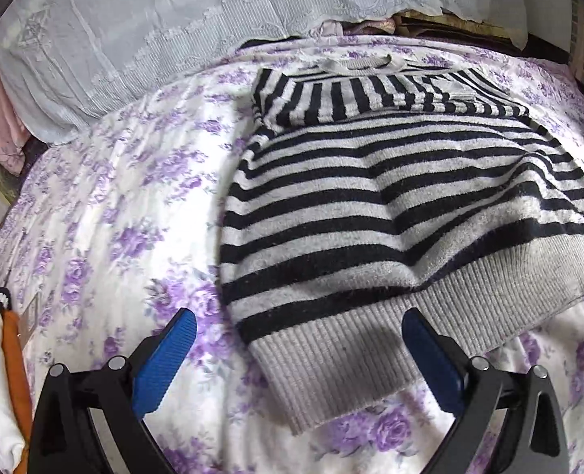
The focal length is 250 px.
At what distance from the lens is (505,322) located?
0.292 feet

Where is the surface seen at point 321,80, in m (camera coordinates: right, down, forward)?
(0.044, -0.246, 0.334)

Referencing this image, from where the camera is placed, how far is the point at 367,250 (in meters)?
0.134

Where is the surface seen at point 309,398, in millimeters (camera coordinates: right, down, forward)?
(8, 74, 97)

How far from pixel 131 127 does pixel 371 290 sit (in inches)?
19.88

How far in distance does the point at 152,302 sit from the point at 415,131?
25.9 cm

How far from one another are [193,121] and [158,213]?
182 mm

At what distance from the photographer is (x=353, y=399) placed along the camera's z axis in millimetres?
94

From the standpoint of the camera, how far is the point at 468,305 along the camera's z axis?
105mm

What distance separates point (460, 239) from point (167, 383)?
15.9 cm

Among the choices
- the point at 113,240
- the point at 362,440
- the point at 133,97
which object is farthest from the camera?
the point at 133,97

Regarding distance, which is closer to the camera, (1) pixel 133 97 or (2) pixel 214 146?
(2) pixel 214 146

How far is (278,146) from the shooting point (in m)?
0.225

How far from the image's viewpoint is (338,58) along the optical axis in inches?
14.79

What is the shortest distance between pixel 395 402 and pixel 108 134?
674 mm

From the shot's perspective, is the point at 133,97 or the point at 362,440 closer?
the point at 362,440

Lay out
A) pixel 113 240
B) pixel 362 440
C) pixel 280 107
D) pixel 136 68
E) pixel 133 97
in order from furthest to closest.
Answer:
1. pixel 133 97
2. pixel 136 68
3. pixel 280 107
4. pixel 113 240
5. pixel 362 440

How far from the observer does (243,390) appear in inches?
4.31

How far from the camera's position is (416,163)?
0.175m

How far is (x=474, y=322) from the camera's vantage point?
0.099m

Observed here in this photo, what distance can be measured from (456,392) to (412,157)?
177mm

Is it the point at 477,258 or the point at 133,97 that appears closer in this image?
the point at 477,258

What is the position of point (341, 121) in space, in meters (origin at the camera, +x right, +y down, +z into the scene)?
(0.051, -0.121, 0.237)
